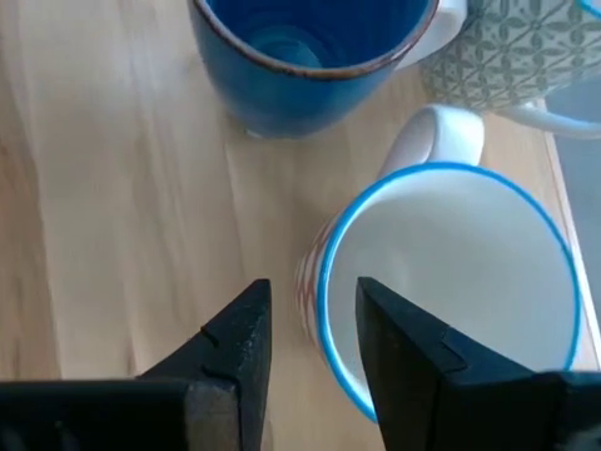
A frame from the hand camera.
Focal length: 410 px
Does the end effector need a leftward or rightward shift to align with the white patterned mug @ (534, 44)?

Pretty sure it's right.

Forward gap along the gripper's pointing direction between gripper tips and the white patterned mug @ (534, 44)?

Something like 81 millimetres.

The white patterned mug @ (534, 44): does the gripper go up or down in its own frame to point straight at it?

Move up.

